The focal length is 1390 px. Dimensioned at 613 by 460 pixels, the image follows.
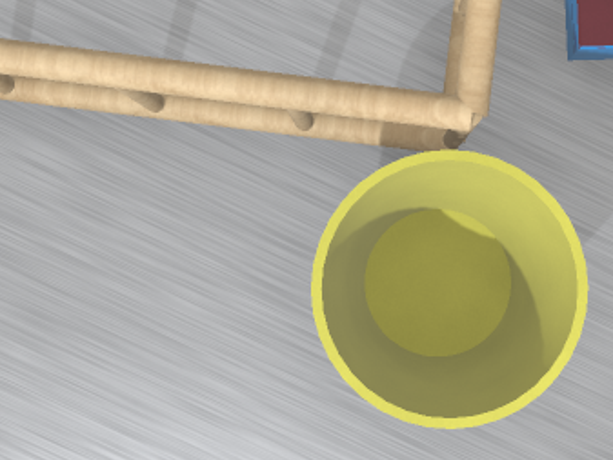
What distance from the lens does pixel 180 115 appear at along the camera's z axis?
1.540 ft

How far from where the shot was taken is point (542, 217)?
0.408 m

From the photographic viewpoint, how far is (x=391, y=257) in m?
0.472

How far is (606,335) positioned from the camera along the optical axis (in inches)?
18.57

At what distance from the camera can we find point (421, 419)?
1.307 ft

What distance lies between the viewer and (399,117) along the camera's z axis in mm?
376

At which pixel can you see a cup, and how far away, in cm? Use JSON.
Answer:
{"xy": [450, 290], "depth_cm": 47.0}
